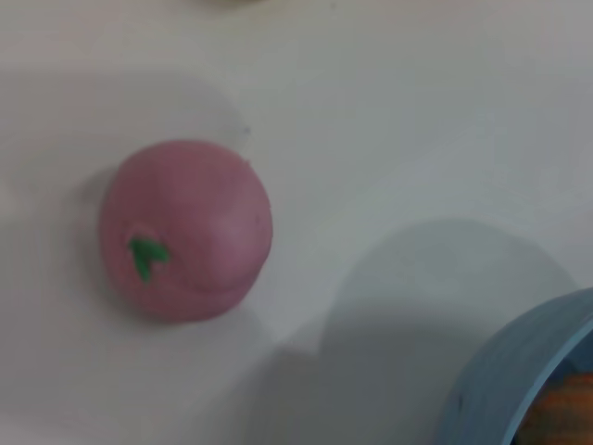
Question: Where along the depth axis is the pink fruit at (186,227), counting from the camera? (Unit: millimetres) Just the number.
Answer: 178

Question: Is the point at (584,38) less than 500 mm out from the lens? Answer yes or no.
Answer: yes

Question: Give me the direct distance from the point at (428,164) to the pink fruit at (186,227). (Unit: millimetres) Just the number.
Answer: 131

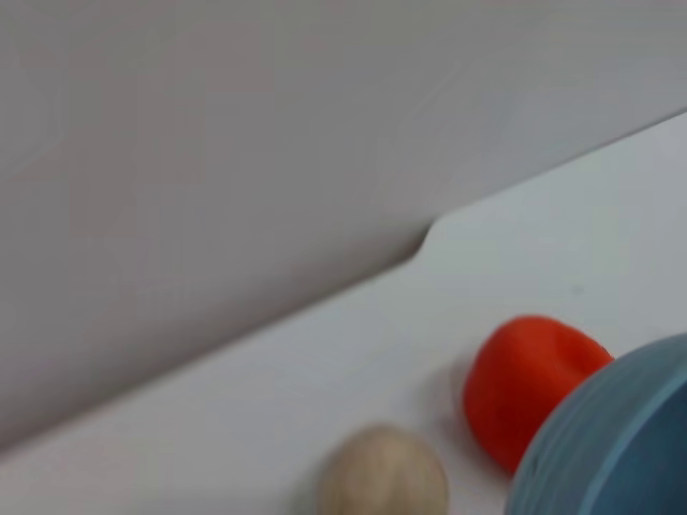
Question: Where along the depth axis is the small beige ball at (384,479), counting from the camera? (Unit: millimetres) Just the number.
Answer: 283

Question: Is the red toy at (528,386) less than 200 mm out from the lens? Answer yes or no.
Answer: no

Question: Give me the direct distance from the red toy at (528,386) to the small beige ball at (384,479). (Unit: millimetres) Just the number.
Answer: 84

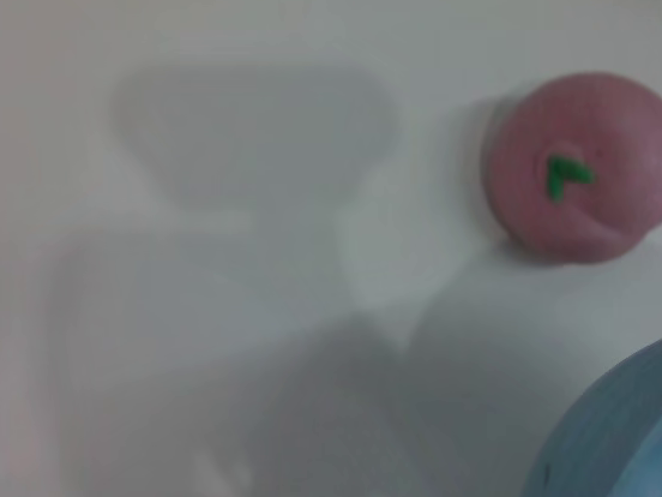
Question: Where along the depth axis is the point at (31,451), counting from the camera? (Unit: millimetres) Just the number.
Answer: 234

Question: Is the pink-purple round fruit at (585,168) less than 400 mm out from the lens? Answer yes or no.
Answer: yes

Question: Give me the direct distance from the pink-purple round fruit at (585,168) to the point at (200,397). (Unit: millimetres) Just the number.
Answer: 146

